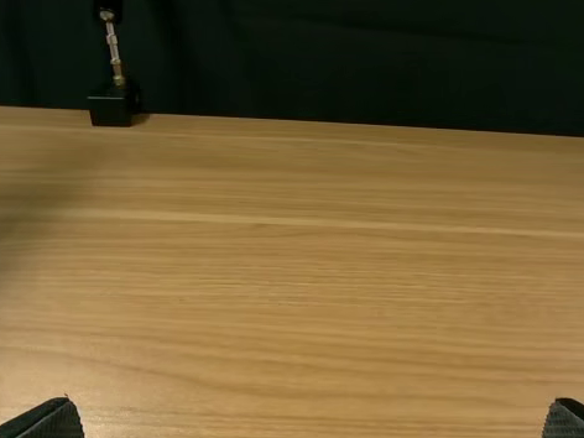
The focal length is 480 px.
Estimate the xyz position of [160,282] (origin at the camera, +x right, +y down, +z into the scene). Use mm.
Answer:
(-94, 46, 347)

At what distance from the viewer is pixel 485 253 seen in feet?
1.272

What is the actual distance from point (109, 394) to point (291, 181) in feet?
0.895

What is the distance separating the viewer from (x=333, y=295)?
33.9 cm

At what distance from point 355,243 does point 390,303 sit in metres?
0.075

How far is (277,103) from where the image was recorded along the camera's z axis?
0.718m

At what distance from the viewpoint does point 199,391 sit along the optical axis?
0.268 meters

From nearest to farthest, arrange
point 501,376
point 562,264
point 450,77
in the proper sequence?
point 501,376, point 562,264, point 450,77

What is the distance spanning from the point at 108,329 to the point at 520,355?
264 mm

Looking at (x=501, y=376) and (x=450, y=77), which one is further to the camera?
(x=450, y=77)

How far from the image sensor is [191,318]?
0.317 meters

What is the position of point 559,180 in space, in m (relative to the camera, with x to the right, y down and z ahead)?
(0.287, -0.042, 0.504)

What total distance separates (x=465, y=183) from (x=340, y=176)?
5.05 inches

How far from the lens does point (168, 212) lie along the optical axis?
0.426m

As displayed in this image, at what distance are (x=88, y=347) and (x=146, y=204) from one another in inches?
6.60

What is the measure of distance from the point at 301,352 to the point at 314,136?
0.333 metres

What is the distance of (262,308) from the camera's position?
1.071 feet

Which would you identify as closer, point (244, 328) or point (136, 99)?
point (244, 328)

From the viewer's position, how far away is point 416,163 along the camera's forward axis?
522 mm

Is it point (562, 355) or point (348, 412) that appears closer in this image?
point (348, 412)

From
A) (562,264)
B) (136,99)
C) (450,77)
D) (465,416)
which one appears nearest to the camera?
(465,416)

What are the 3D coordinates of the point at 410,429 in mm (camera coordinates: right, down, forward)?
(64, 114, 249)

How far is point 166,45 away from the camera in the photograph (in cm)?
69.9
